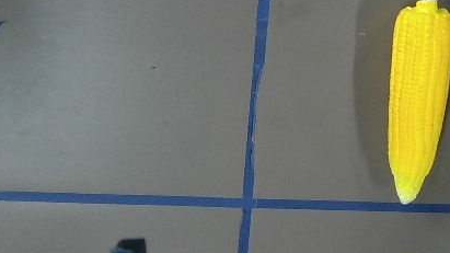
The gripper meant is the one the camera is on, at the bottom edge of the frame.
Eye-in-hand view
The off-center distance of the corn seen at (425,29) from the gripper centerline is 12.1 centimeters to the right.
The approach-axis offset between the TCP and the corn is 26.6 centimeters.
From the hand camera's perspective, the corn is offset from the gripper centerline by 5.9 centimeters up.
